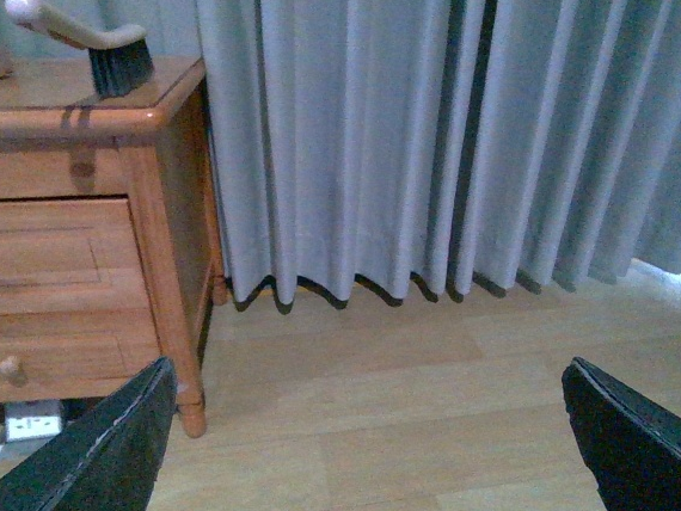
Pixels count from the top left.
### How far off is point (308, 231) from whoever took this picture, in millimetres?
924

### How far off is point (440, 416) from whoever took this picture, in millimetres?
810

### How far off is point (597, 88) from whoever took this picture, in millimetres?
841

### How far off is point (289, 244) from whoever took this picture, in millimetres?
881

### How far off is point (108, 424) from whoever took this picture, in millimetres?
76

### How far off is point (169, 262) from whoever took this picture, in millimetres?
557

